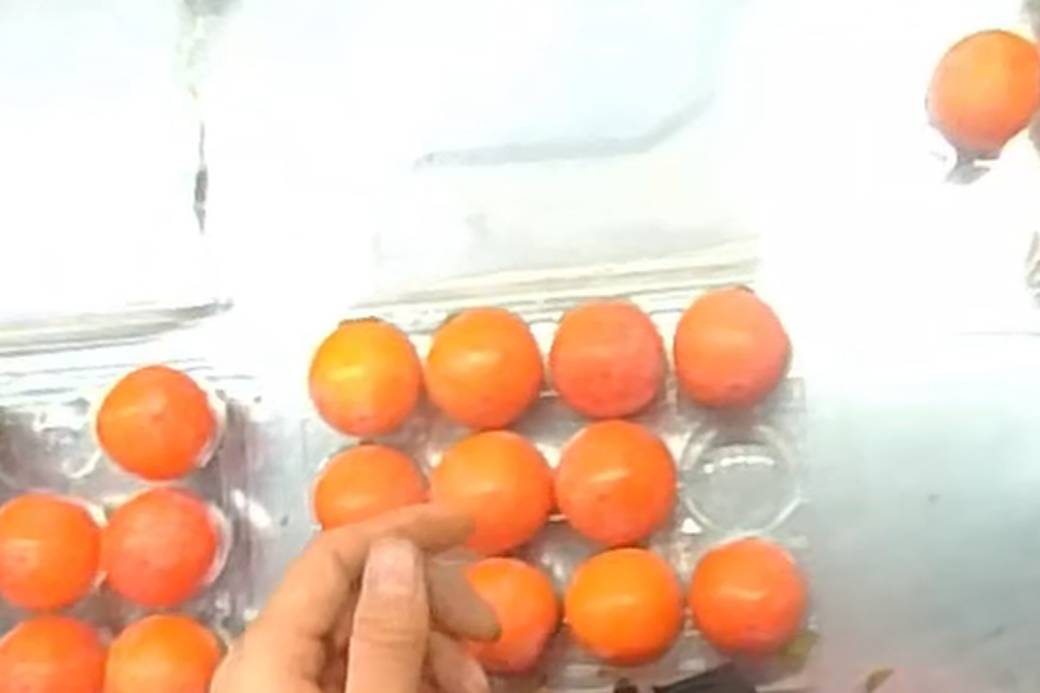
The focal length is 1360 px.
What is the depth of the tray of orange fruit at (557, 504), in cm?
51.7
